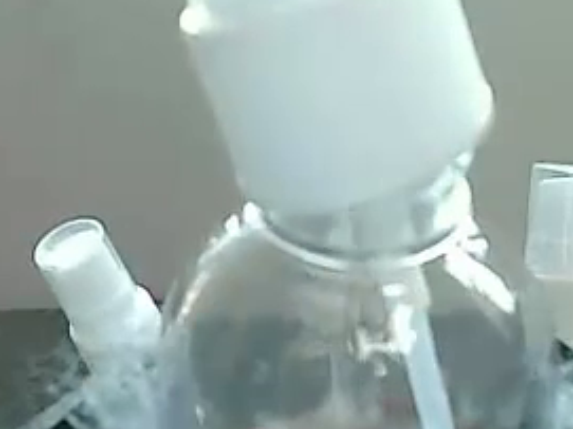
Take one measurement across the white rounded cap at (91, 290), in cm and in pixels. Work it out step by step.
Real size ≈ 1.9 cm
Edge pixels: (59, 306), (127, 273)
Apparent size = √((127 - 59)² + (306 - 273)²) = 76 px
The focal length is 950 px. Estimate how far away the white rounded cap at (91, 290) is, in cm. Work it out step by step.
Depth = focal length · real size / apparent size = 950 · 1.9 / 76 = 23.8 cm
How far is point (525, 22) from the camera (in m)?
0.414
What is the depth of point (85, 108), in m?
0.488
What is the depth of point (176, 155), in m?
0.484
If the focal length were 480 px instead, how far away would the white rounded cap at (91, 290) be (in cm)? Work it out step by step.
Depth = focal length · real size / apparent size = 480 · 1.9 / 76 = 12.0 cm
